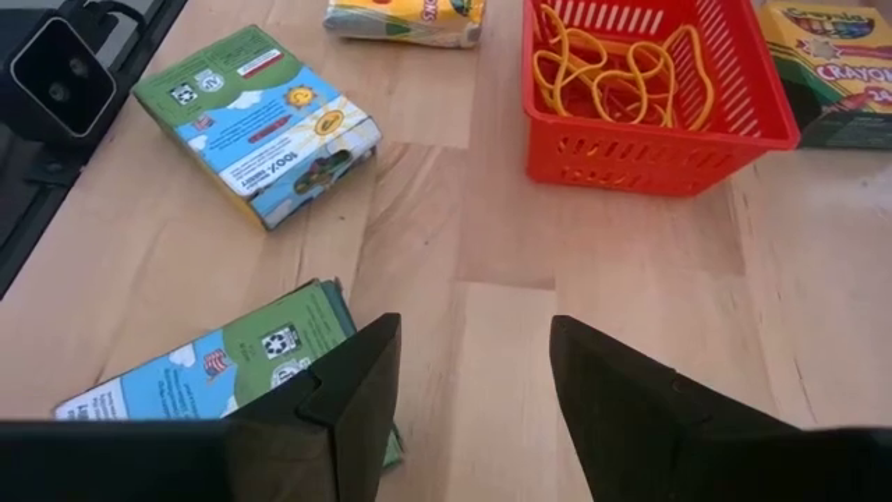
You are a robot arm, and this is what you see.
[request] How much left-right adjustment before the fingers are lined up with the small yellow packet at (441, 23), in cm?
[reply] 1.0 centimetres to the left.
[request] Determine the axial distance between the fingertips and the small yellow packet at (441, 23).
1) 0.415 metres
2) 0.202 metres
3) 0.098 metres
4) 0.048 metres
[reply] 2
